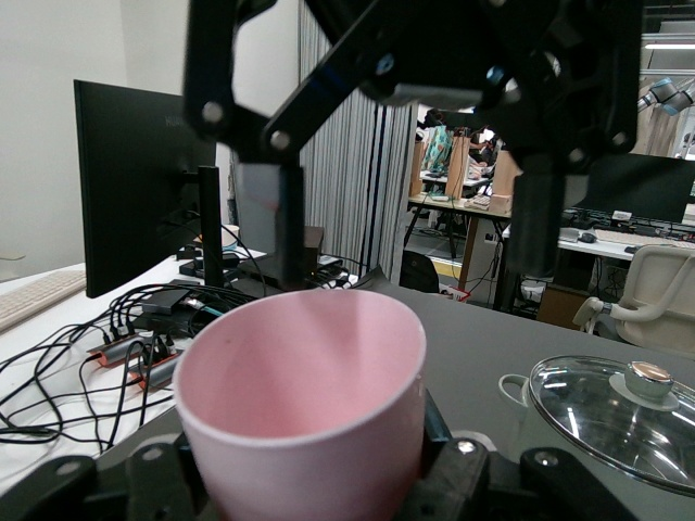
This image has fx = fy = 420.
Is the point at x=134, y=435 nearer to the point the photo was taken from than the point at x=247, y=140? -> no
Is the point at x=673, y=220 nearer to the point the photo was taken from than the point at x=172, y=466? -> no
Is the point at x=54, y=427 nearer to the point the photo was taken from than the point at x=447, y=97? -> no
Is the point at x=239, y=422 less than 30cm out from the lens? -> yes
